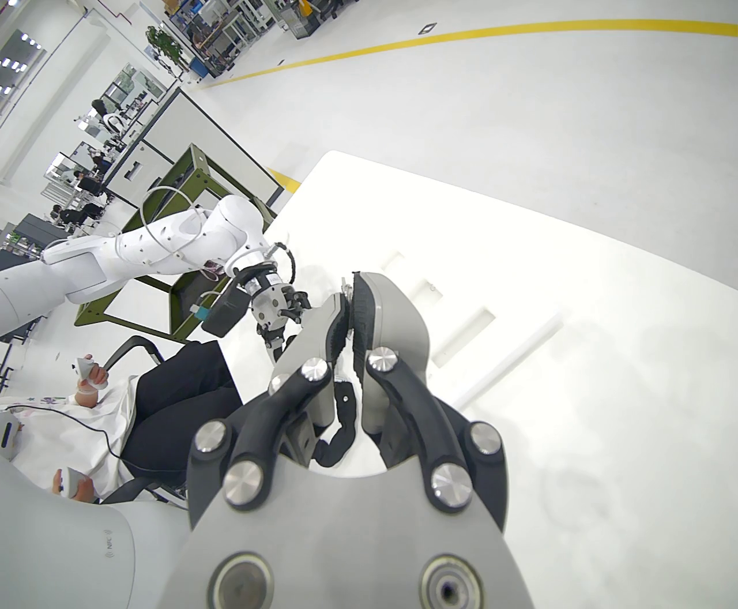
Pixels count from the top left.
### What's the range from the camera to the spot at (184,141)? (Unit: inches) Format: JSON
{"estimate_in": 61.9}

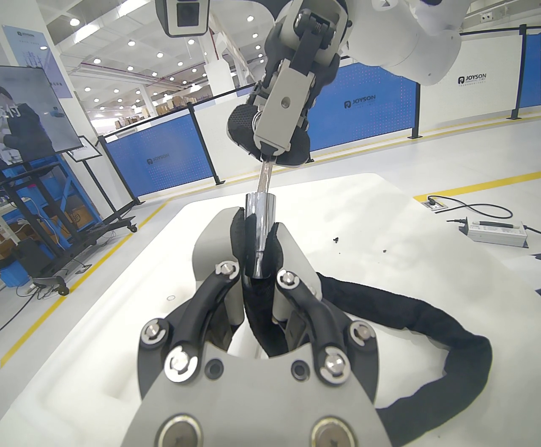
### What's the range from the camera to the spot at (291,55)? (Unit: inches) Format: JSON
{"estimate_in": 4.6}

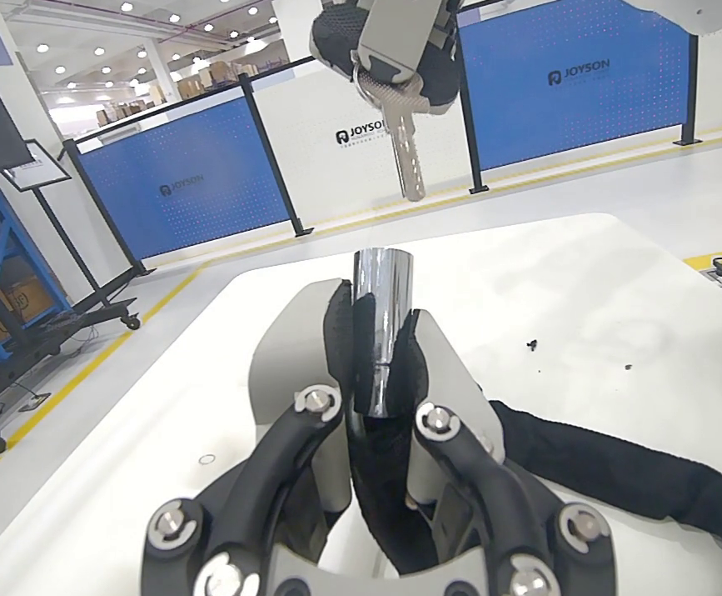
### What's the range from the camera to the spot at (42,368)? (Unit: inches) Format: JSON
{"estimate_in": 89.4}

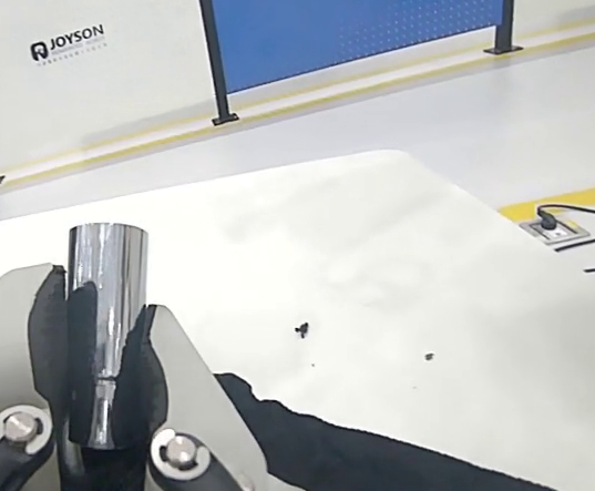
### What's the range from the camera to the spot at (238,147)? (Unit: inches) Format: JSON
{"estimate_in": 105.1}

